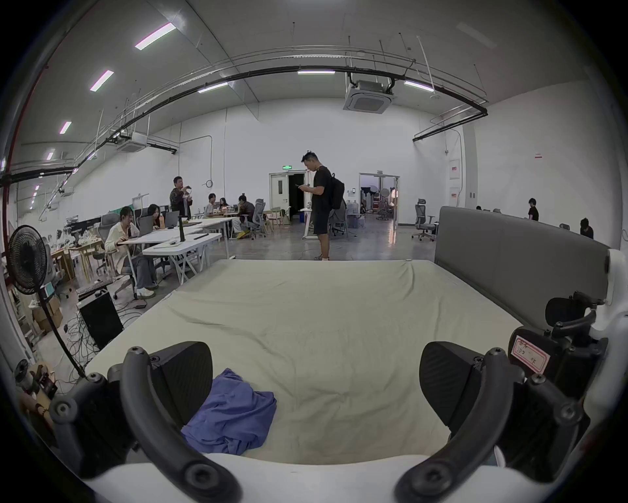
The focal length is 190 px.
Distance of pixel (412, 273) from the lens?
~1.24 m.

I need to know: is pixel (260, 298) nearer the camera than pixel (272, 189) is? Yes or no?
Yes.

is pixel (325, 183) behind pixel (231, 362) depth-wise
Yes or no?
Yes.

Please estimate how far pixel (260, 298) lies from pixel (325, 183).
~1.81 m.

Depth of pixel (319, 122) from the viewer?
~6.11 m.

Let me know the depth of pixel (231, 99).
~5.18 m.

